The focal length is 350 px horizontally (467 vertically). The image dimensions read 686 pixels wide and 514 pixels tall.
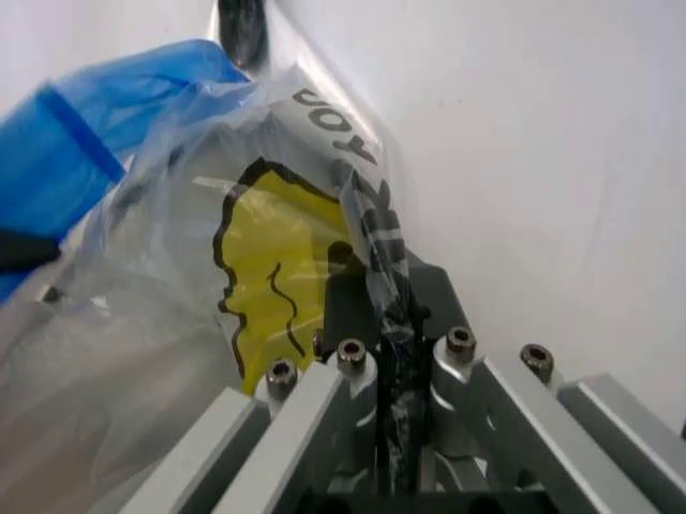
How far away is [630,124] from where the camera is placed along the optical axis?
30.9 cm

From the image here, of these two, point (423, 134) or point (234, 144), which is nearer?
point (234, 144)

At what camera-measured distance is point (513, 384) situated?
74mm

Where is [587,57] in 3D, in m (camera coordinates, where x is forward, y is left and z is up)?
(0.304, -0.221, 0.135)

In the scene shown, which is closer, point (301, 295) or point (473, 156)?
point (301, 295)

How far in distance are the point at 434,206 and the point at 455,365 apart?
30.2 centimetres

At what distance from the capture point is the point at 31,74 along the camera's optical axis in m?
0.52

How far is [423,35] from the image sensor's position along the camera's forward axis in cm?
33.7

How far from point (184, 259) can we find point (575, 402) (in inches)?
5.38

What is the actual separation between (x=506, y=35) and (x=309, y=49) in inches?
7.55

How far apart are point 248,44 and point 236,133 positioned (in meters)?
0.27

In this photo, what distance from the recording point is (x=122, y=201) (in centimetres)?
15.1

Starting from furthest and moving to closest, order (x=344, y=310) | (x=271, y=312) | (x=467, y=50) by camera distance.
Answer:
1. (x=467, y=50)
2. (x=271, y=312)
3. (x=344, y=310)

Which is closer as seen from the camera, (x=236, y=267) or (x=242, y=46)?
(x=236, y=267)

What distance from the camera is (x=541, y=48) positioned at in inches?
12.32

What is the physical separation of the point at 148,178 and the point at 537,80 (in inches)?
13.13

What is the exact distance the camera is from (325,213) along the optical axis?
120mm

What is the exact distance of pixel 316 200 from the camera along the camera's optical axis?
0.12 meters

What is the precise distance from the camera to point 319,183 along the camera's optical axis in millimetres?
118

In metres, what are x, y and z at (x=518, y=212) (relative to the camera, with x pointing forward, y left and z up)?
(0.355, -0.184, 0.036)

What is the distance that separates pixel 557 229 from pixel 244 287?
34.1 centimetres

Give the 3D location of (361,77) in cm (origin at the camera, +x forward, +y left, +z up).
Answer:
(36.3, -2.3, 14.3)

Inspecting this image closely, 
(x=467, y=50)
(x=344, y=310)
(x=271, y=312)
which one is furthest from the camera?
(x=467, y=50)
